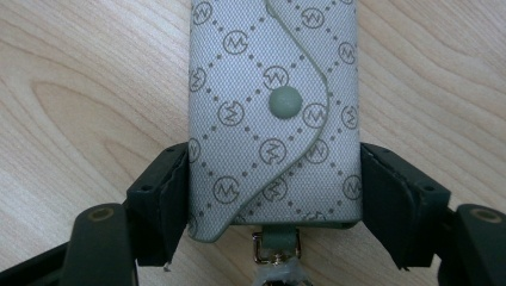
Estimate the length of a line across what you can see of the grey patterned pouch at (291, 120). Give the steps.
Real size ≈ 5.3 cm
Endpoints: (190, 120), (357, 120)
Size in the image = 357 - 190 = 167 px
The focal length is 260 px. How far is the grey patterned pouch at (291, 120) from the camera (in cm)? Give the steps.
Depth = focal length × real size / size in the image = 260 × 5.3 / 167 = 8.3 cm
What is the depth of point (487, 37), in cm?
11.6
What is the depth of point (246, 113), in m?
0.08
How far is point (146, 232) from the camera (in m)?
0.07
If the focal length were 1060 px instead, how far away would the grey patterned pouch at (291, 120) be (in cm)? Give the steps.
Depth = focal length × real size / size in the image = 1060 × 5.3 / 167 = 33.6 cm
